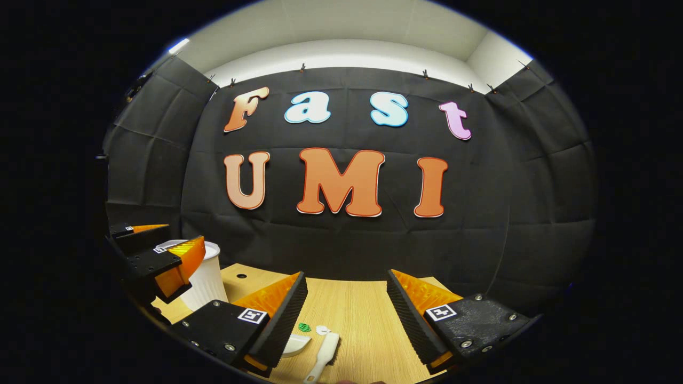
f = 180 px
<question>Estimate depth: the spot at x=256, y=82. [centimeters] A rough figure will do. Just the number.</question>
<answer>67</answer>
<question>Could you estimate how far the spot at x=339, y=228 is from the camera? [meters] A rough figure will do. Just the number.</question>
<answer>0.67</answer>
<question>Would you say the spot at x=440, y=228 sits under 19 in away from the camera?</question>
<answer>No.</answer>
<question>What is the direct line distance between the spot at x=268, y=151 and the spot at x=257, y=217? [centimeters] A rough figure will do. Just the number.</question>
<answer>33</answer>
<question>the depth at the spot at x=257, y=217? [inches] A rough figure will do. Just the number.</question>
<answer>27</answer>
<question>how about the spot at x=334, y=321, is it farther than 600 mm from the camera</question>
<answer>No.</answer>
